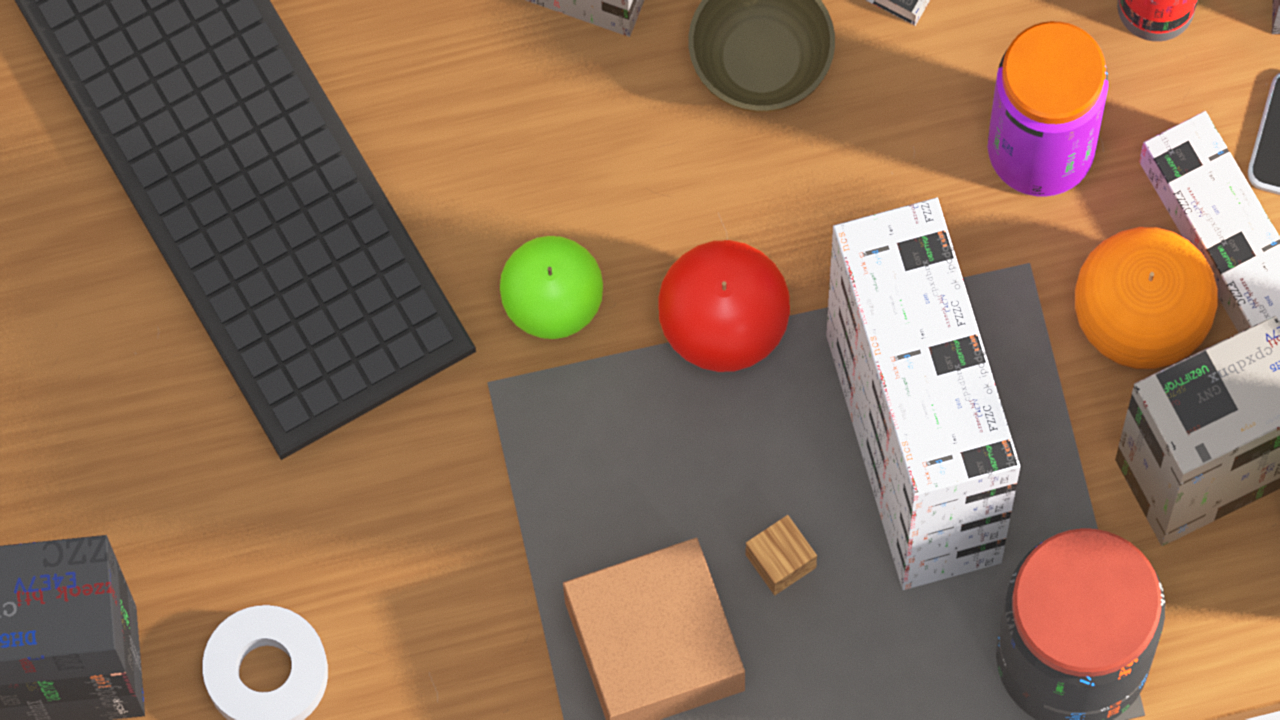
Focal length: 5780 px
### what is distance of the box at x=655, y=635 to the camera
3.3 m

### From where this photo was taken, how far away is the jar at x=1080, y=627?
3.2 m

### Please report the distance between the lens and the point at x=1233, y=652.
3.3 m

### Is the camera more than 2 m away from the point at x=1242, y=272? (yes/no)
Yes

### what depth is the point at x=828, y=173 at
3.4 m

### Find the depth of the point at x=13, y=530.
3.3 m

